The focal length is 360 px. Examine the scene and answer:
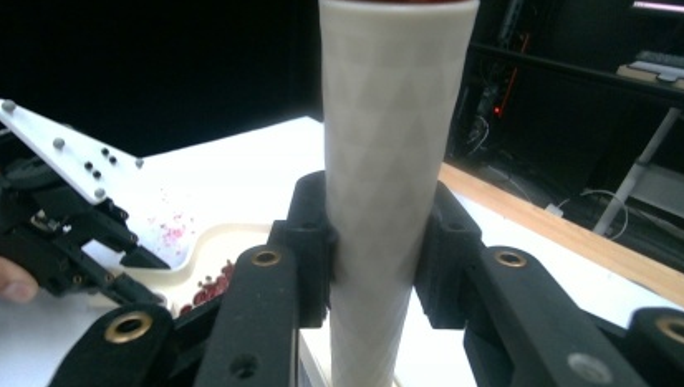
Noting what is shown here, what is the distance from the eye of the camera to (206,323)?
0.069 m

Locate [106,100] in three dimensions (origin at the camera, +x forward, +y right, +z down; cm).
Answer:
(99.8, -66.3, -26.4)

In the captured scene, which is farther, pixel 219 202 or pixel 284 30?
pixel 284 30

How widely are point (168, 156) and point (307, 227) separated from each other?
50.0cm

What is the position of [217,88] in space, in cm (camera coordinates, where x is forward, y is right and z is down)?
(125.8, -43.8, -37.1)

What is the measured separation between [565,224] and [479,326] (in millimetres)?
493

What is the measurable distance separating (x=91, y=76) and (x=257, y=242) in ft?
2.919

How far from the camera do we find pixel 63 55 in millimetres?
879

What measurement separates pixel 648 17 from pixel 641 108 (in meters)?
0.391

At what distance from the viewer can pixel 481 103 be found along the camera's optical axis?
1.868m

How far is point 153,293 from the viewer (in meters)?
0.285

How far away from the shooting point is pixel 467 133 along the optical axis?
191.3cm

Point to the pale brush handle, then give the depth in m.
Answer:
(393,159), 0.068 m

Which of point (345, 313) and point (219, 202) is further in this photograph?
point (219, 202)

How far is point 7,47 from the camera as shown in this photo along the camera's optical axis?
2.622 feet

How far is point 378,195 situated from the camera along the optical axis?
0.237ft

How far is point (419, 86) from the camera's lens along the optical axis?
60mm
